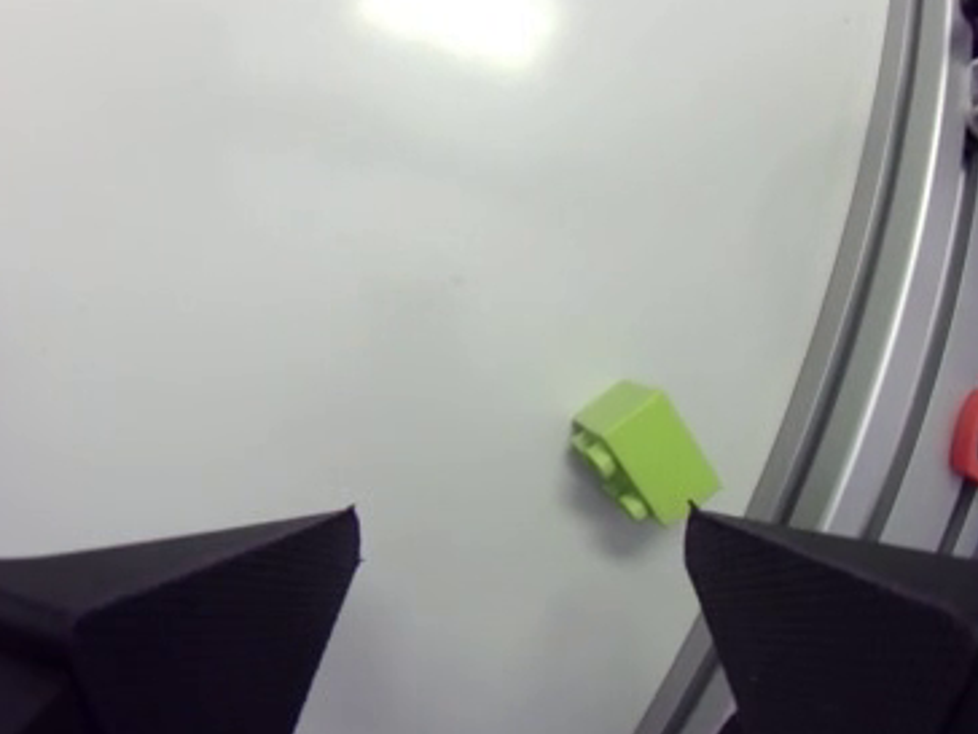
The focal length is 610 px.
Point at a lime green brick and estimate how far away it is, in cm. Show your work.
Pixel: (646, 447)
Endpoints: (603, 485), (684, 423)
Span in pixels = sqrt((684 - 603)^2 + (485 - 423)^2) = 102 px
Actual span ≈ 2.6 cm
Depth = focal length * actual span / span in pixels = 610 * 2.6 / 102 = 15.5 cm
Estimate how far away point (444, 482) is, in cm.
17.1
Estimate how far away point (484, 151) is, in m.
0.166
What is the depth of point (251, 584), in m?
0.069
